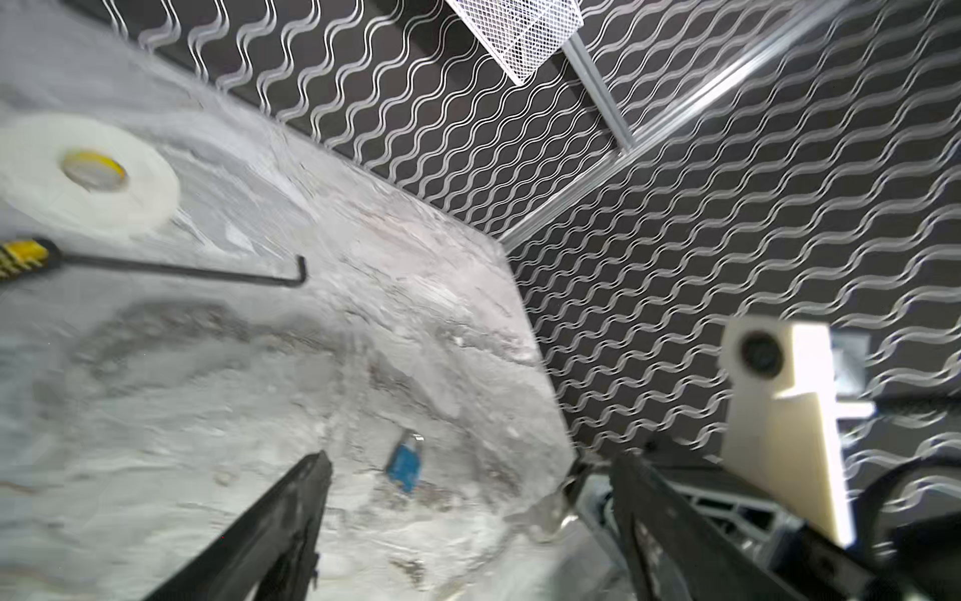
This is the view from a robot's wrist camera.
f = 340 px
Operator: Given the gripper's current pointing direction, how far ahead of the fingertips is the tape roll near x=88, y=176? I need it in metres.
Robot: It's 0.251 m.
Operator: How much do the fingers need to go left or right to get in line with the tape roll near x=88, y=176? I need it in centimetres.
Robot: I'd say 34.1 cm to the left.
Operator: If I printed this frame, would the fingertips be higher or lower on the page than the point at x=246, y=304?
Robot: The fingertips are lower in the frame.
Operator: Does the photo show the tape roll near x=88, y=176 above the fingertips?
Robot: Yes.
